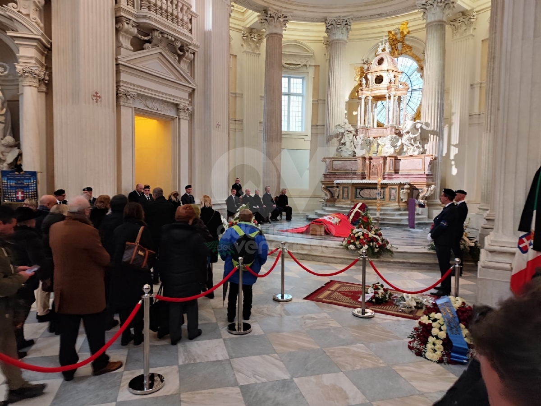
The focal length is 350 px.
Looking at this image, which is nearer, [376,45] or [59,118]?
[59,118]

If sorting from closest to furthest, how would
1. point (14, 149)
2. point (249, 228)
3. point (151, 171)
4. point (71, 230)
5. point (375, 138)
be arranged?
point (71, 230) < point (249, 228) < point (14, 149) < point (151, 171) < point (375, 138)

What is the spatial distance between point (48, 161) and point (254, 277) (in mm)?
6784

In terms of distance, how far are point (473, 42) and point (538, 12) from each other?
1440 cm

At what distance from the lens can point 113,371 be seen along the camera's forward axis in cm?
363

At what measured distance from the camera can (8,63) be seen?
8180 millimetres

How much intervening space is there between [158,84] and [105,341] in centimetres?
854

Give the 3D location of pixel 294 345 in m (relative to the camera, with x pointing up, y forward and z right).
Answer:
(-1.75, 4.27, 0.29)

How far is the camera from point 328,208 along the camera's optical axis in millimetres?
15562

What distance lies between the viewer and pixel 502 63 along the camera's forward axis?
4.81 metres

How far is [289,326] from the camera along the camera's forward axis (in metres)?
4.84

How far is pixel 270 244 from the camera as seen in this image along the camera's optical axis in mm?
10008

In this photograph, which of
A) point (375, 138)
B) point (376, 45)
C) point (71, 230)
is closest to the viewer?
point (71, 230)

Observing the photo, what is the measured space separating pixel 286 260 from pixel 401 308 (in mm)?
3847

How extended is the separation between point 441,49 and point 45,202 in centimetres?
1633

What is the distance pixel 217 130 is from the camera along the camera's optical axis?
12.8 m

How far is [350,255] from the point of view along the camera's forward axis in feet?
28.4

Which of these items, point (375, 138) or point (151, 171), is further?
point (375, 138)

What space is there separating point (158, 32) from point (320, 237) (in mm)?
7795

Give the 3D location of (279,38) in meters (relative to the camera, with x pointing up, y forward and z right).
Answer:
(7.92, 16.80, 0.42)

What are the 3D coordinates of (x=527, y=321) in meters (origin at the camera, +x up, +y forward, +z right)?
(-0.24, 0.70, 0.51)

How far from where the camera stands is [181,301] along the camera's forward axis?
3.79 m

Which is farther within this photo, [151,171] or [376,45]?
[376,45]
